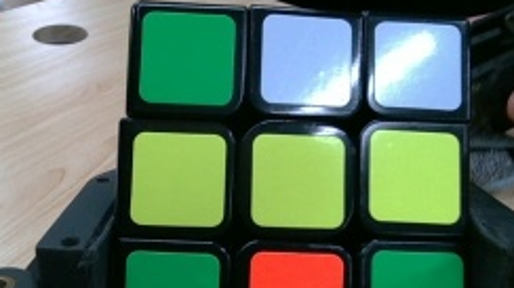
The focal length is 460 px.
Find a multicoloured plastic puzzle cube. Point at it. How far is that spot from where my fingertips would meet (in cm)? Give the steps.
Where the fingertips would meet: pixel (267, 199), depth ~ 11.2 cm
Multicoloured plastic puzzle cube: pixel (293, 177), depth ~ 8.1 cm
Ahead = object depth - fingertip depth = 8.1 - 11.2 = -3.1 cm
Right of the fingertips ~ 0.2 cm
Down from the fingertips ~ -0.4 cm
Distance = sqrt(ahead**2 + right**2 + down**2) = sqrt((-3.1)**2 + 0.2**2 + (-0.4)**2) = 3.1 cm
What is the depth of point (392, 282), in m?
0.079
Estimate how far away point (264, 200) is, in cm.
8.1
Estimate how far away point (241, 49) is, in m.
0.081
